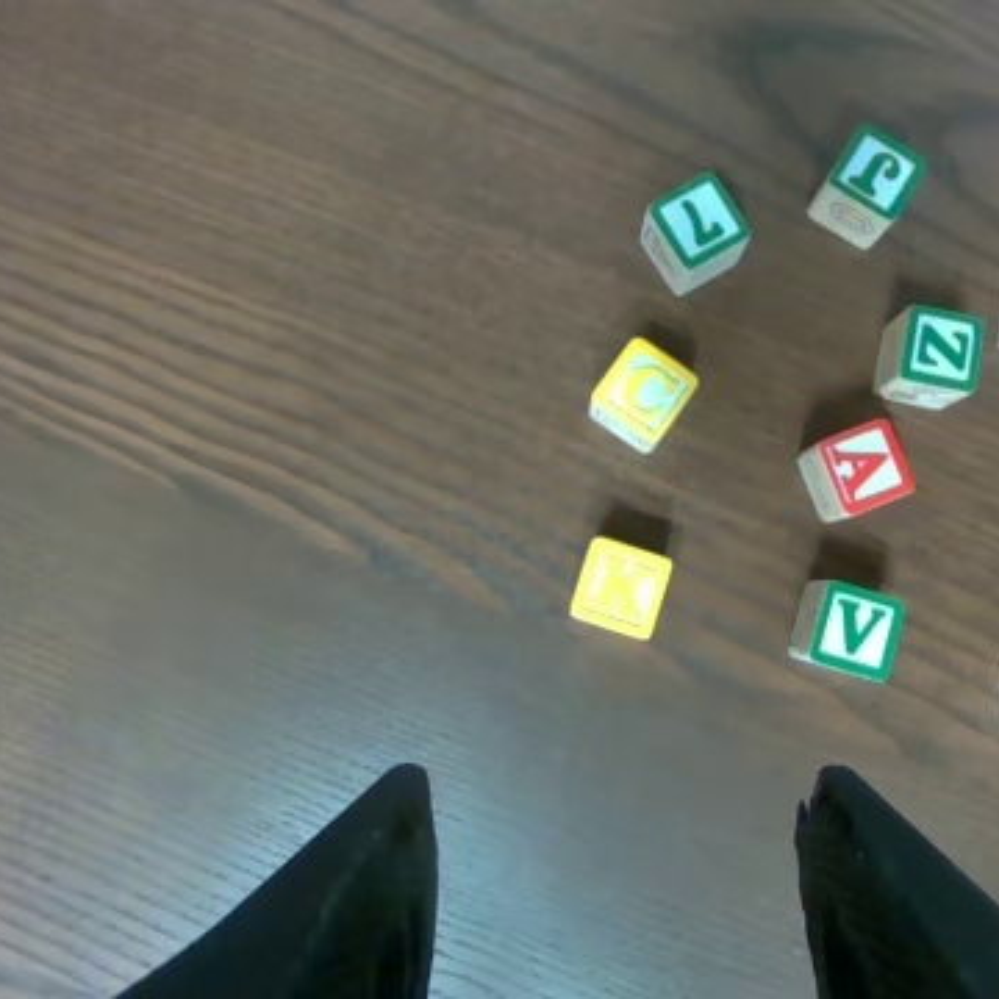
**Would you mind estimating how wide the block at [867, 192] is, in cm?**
about 3.1 centimeters

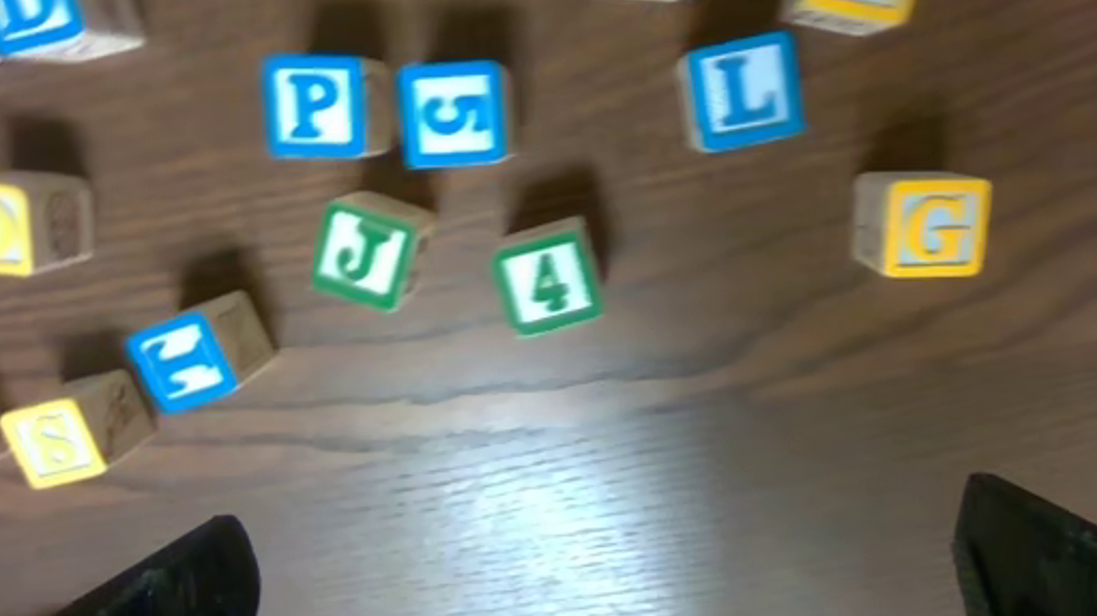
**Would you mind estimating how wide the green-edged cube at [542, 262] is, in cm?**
about 3.2 centimeters

